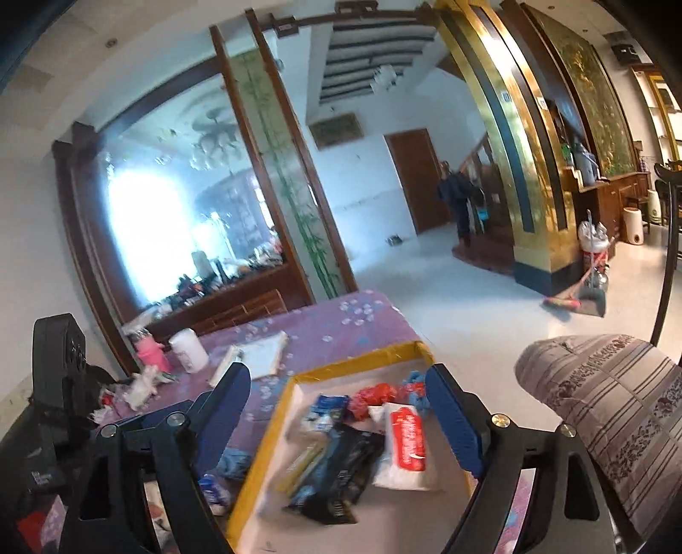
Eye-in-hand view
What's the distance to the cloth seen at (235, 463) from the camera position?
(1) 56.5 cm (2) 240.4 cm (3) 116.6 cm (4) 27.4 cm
4
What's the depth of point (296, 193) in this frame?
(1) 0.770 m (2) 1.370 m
2
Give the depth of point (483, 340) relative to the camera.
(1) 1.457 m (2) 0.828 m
1
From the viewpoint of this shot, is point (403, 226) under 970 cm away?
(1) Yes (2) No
1
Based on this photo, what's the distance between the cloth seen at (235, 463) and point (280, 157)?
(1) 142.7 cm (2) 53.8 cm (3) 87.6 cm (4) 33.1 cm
1
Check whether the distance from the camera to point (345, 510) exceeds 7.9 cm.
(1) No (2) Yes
2
